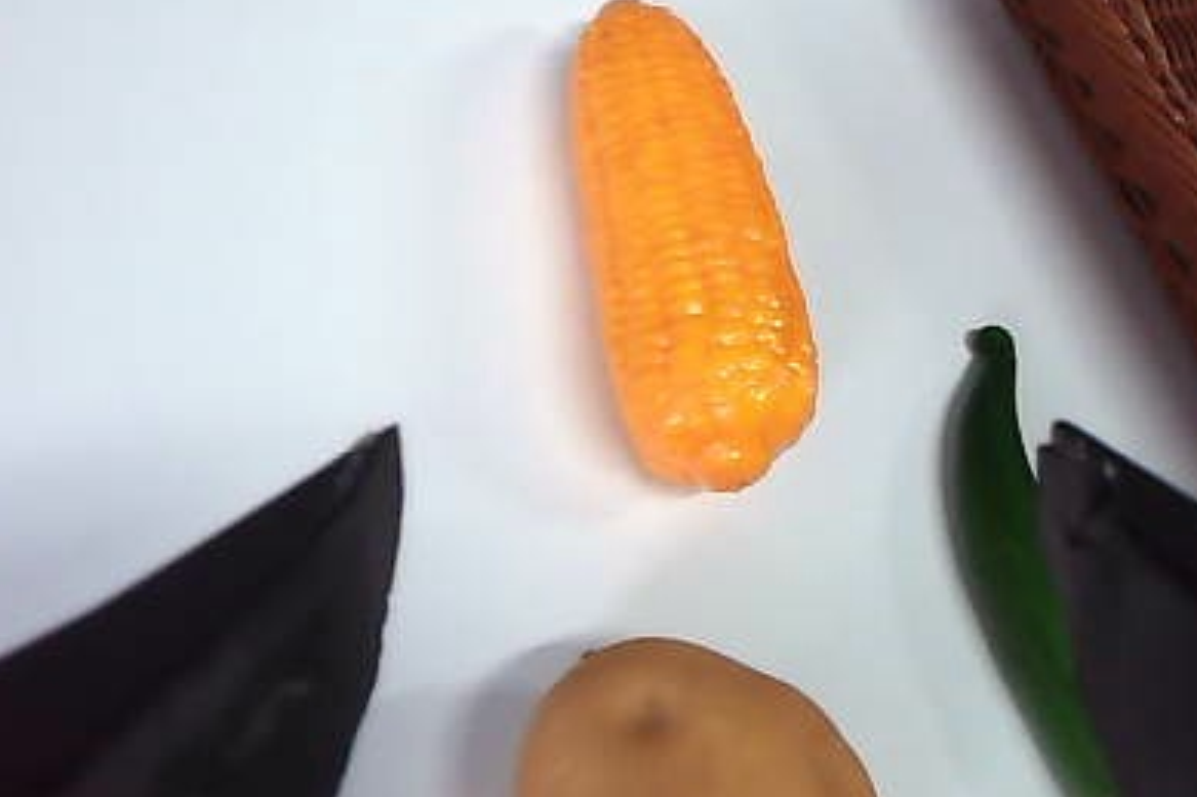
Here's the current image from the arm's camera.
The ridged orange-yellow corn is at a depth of 30.4cm.
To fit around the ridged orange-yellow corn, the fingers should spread 4.6cm.
